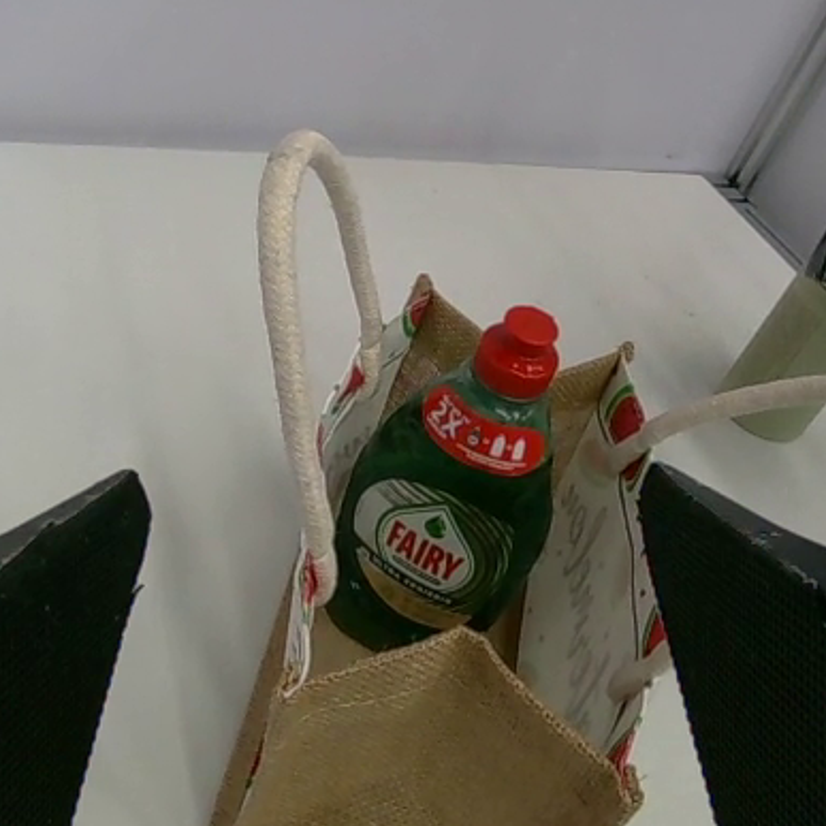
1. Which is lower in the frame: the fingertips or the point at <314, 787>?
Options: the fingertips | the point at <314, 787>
the point at <314, 787>
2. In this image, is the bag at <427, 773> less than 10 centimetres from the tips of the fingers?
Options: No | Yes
No
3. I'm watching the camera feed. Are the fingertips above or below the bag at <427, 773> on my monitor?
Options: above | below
above
